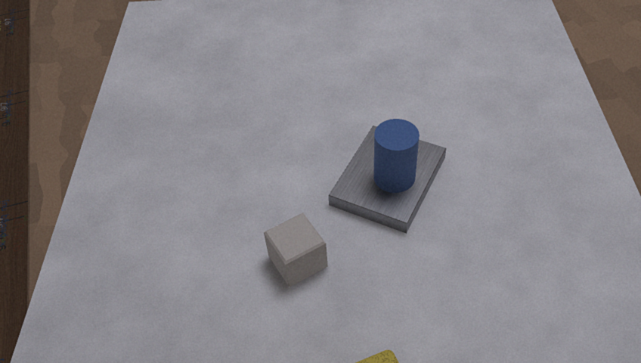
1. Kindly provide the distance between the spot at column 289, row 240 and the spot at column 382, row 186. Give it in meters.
0.08 meters.
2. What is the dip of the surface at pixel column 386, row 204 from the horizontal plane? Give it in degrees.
0 degrees.
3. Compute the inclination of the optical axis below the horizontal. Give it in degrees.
49 degrees.
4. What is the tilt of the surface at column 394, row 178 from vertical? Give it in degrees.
0 degrees.
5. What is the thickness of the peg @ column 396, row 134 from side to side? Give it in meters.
0.03 meters.
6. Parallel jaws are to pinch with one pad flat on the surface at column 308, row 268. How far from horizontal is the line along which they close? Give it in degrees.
0 degrees.
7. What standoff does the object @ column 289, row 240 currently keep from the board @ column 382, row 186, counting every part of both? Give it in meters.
0.03 meters.
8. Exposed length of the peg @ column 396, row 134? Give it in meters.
0.04 meters.
